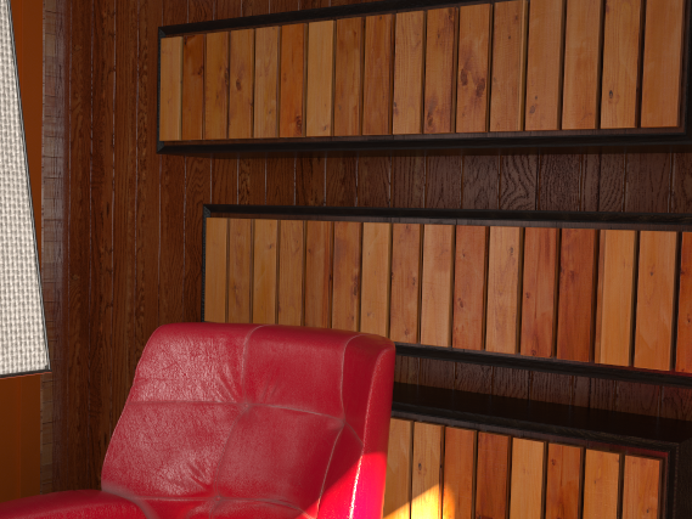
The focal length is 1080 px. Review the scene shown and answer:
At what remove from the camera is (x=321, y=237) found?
2962 millimetres

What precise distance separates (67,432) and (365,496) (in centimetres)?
255

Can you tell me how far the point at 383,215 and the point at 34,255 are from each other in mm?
2322

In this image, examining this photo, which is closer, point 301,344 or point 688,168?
point 301,344

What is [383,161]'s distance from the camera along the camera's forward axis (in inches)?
127

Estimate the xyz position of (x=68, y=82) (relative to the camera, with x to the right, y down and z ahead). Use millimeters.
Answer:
(-1034, -661, 4012)

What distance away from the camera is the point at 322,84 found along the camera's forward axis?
116 inches

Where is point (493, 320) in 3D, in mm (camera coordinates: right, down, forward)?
(362, 150, 2664)

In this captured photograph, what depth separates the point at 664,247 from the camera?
95.3 inches

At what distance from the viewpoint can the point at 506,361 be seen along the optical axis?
8.77 ft

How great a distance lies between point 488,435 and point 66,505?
1.15m

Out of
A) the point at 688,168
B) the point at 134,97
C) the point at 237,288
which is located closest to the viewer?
the point at 688,168

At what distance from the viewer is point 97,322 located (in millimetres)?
3950

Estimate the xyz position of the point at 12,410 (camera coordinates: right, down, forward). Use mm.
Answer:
(-1242, 562, 3967)

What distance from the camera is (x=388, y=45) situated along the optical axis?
2.82m

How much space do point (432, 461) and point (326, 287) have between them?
21.8 inches

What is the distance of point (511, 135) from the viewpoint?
2660 mm

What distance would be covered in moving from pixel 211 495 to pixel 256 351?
295 millimetres

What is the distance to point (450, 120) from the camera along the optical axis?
272 centimetres

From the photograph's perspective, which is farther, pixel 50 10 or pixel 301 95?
pixel 50 10

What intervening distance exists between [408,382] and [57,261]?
1596 millimetres

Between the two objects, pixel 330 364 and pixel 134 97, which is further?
pixel 134 97

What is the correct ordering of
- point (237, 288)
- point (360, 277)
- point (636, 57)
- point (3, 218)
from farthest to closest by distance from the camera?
point (237, 288)
point (360, 277)
point (636, 57)
point (3, 218)
